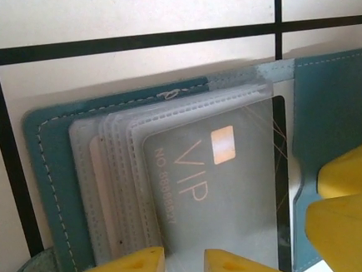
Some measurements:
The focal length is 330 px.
As the crow flies, the dark grey rectangular card seen at (223, 184) to the teal folding card holder seen at (340, 101) is 0.079 m.
From the spot at pixel (279, 201) to the spot at pixel (33, 52) it is 0.097 m.
The dark grey rectangular card seen at (223, 184) has a depth from the camera of 0.107 m.
The range from the camera to the spot at pixel (284, 214) is 0.128 m.
Of the two, the spot at pixel (78, 153) and the teal folding card holder seen at (340, 101), the farther is the teal folding card holder seen at (340, 101).
